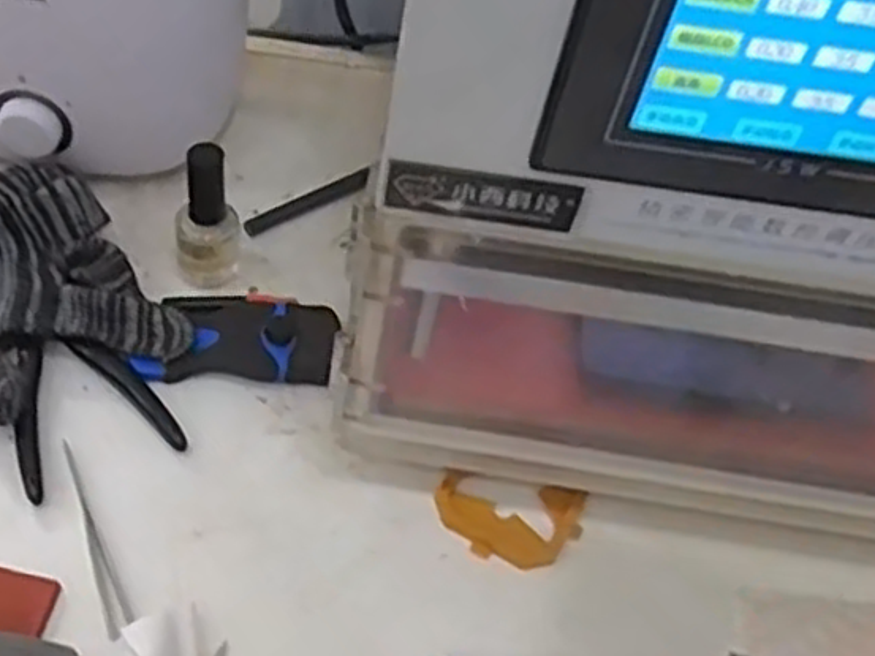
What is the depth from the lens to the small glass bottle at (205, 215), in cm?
51.1
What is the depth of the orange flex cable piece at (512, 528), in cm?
45.2
